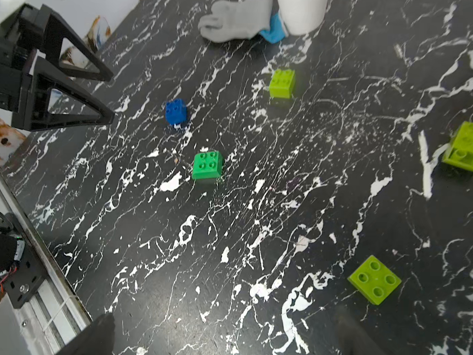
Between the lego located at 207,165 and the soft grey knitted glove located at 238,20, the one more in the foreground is the lego.
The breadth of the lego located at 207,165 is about 5.0cm.
